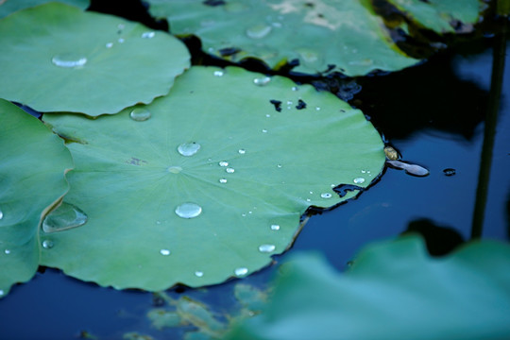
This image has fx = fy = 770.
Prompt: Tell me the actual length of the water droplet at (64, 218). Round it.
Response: about 0.04 metres

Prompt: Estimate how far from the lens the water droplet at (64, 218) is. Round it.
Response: about 0.65 metres

